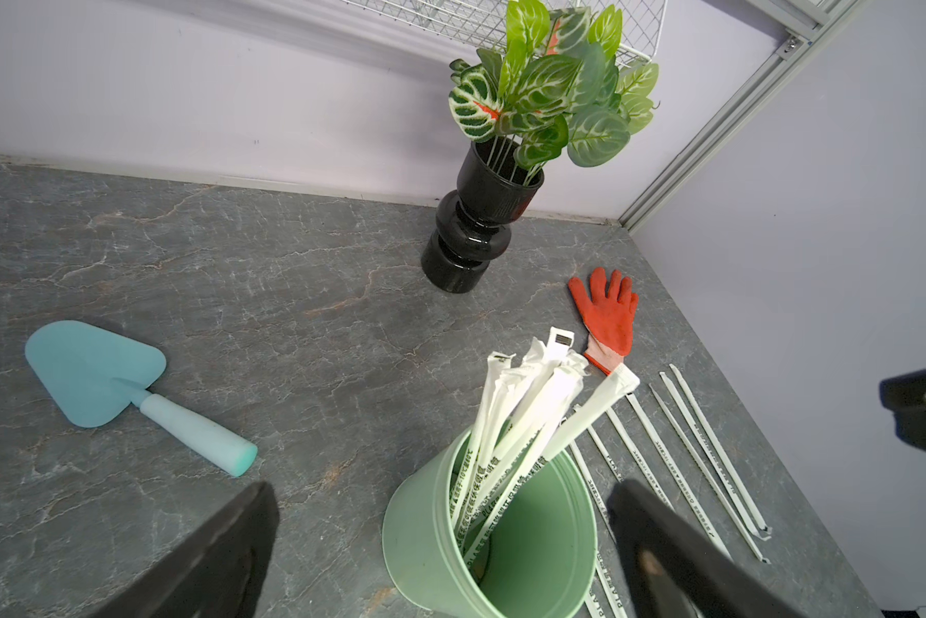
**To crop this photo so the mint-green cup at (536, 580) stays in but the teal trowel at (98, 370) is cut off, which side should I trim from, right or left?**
Left

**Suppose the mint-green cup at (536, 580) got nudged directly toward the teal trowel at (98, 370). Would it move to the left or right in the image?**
Left

